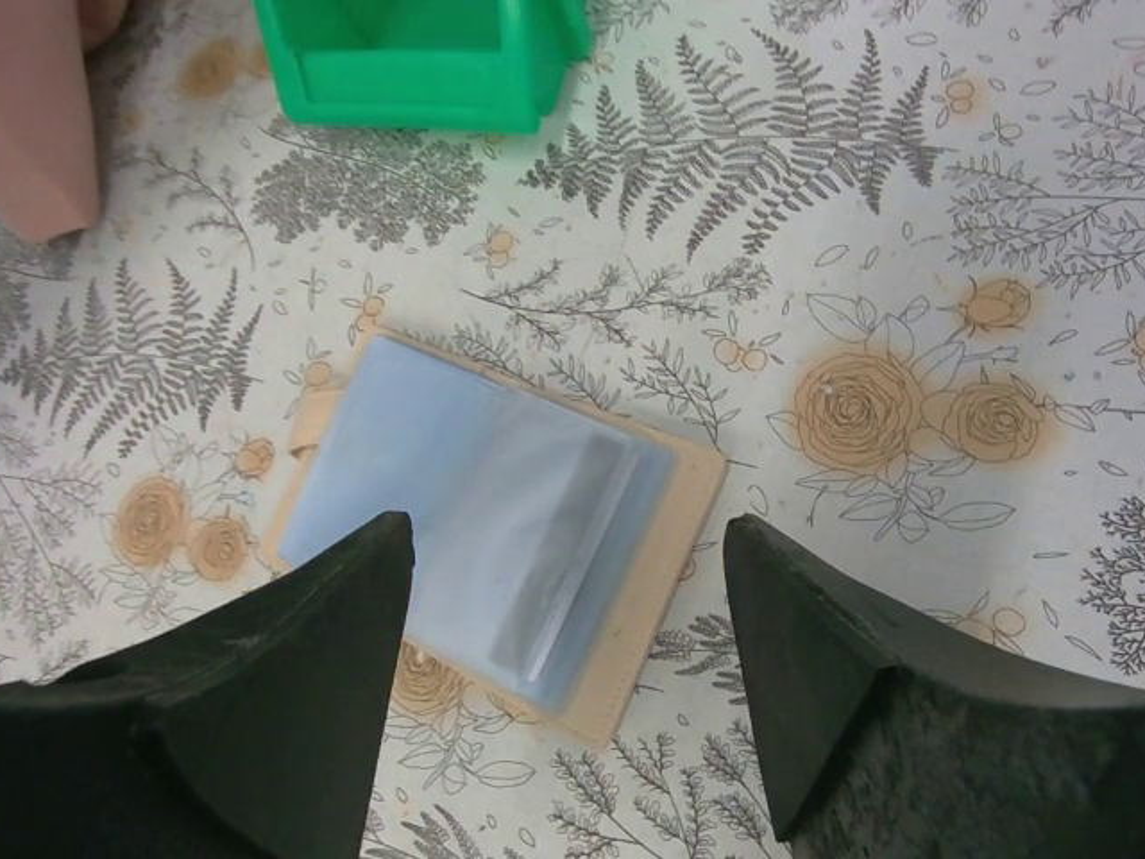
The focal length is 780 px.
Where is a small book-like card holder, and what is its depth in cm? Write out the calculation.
Location: (455, 446)
Opposite edges: (423, 650), (535, 388)
Span in pixels = √((535 − 423)² + (650 − 388)²) = 285 px
Physical span ≈ 10.1 cm
Depth = focal length × physical span ÷ span in pixels = 780 × 10.1 ÷ 285 = 27.6 cm
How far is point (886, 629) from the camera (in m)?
0.088
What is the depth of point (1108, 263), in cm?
24.4
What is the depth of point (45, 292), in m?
0.395
